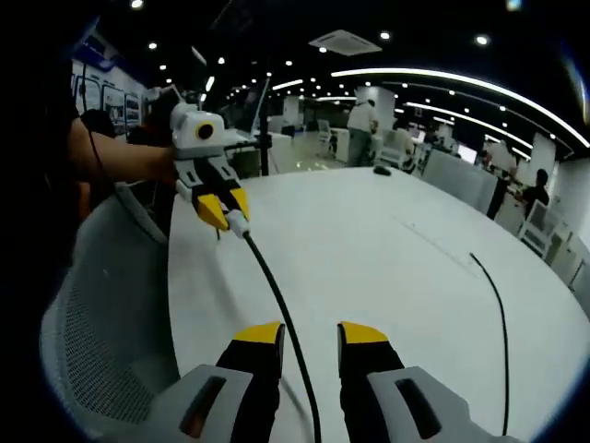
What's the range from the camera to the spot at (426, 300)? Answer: 27.8 cm.
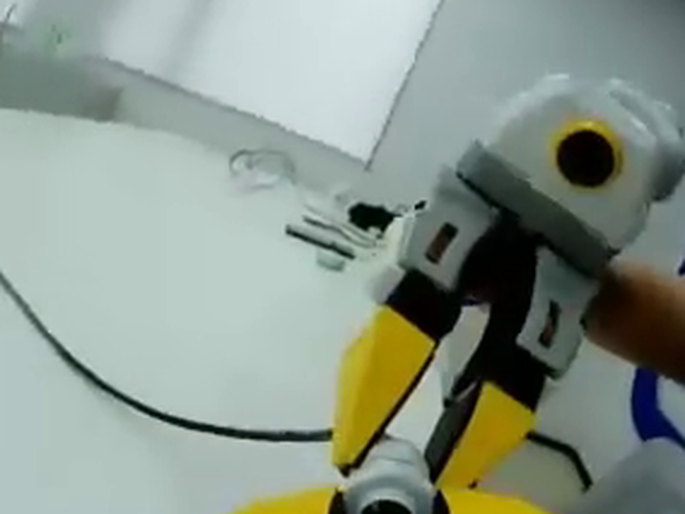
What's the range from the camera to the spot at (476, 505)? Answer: 9.8 cm.
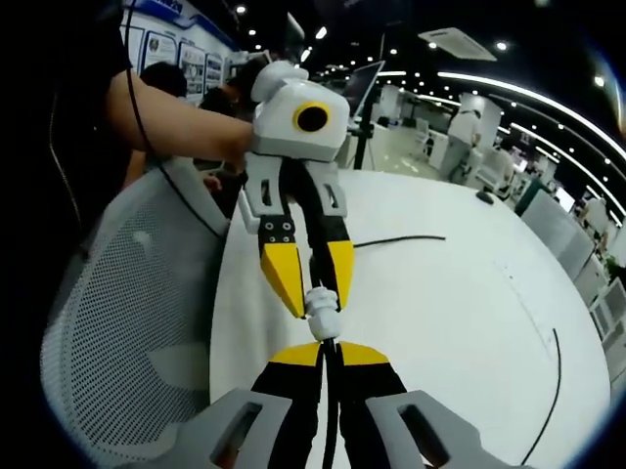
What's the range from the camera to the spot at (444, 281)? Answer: 31.8 cm.
